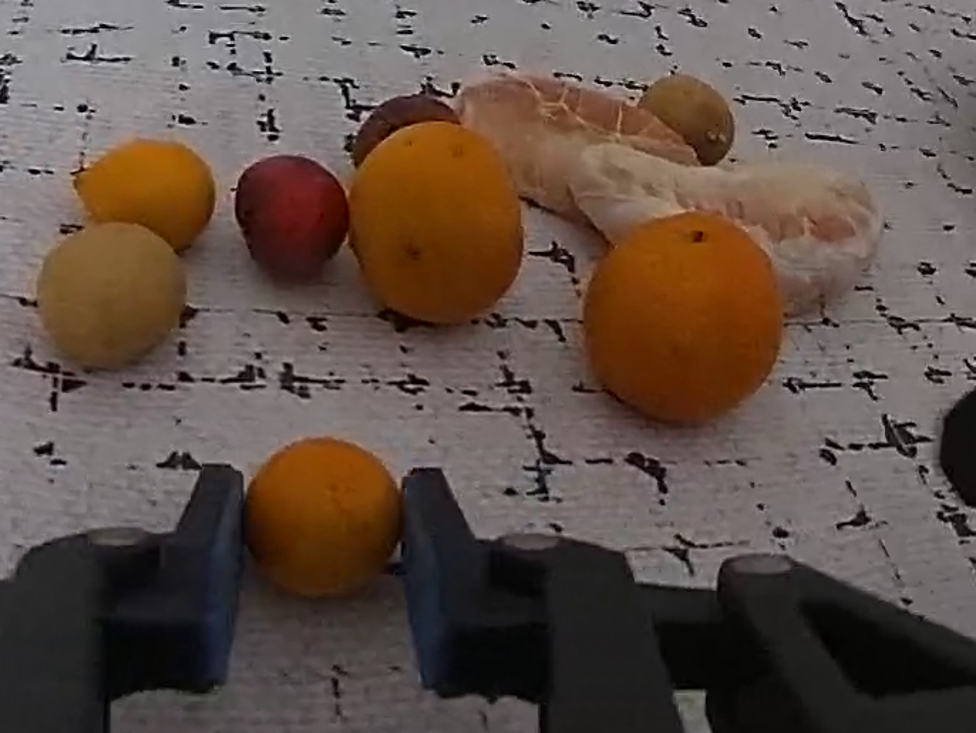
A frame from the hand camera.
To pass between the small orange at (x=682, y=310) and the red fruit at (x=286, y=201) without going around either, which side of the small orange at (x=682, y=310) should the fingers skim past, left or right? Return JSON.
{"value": "left"}
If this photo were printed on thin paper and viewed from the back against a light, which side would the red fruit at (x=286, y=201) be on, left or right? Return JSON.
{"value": "right"}
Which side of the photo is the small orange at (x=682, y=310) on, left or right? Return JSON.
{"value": "right"}
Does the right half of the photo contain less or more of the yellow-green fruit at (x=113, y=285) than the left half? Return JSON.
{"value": "less"}
